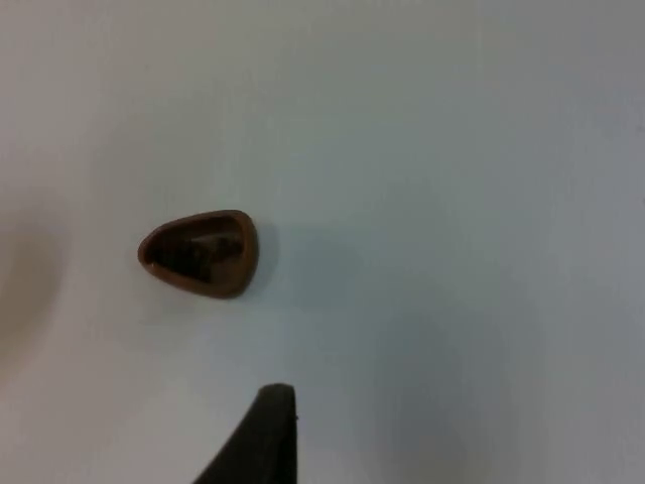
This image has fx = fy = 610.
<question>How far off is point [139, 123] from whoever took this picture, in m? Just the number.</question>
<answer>0.562</answer>
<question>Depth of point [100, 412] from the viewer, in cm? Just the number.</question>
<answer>44.7</answer>
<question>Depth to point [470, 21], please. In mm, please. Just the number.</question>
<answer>594</answer>
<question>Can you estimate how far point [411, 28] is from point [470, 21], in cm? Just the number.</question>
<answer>5.6</answer>
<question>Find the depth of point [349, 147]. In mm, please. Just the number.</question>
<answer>537</answer>
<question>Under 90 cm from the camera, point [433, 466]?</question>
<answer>yes</answer>
